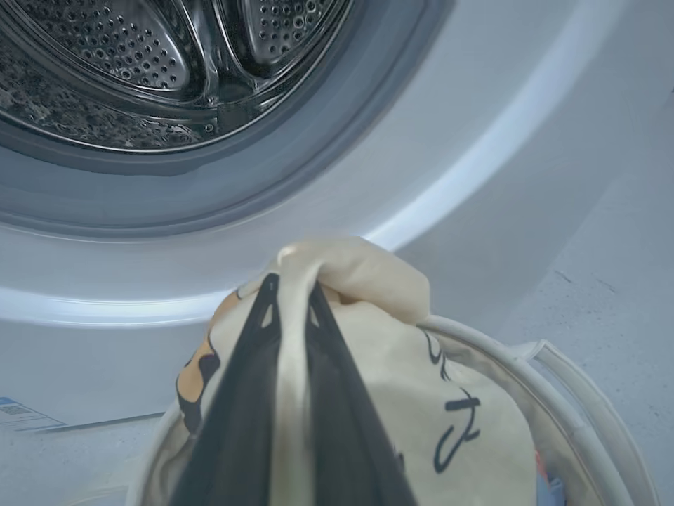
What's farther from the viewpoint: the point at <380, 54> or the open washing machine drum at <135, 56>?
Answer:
the open washing machine drum at <135, 56>
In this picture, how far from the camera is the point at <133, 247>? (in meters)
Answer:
0.213 meters
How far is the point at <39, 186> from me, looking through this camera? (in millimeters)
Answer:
176 millimeters
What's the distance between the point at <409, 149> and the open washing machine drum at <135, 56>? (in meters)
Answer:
0.419 meters
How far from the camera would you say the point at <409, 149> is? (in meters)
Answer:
0.200 meters
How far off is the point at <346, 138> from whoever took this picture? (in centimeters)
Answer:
18.5 centimeters
